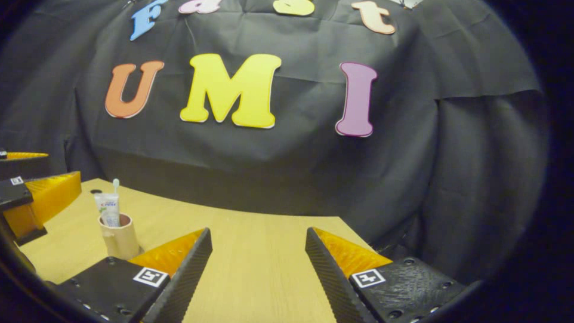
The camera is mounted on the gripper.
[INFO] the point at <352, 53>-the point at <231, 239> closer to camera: the point at <231, 239>
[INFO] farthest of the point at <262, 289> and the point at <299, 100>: the point at <299, 100>
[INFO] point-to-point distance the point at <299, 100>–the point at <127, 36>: 100 centimetres
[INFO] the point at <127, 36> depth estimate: 52 centimetres
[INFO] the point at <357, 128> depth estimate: 66 centimetres
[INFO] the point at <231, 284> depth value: 29 centimetres
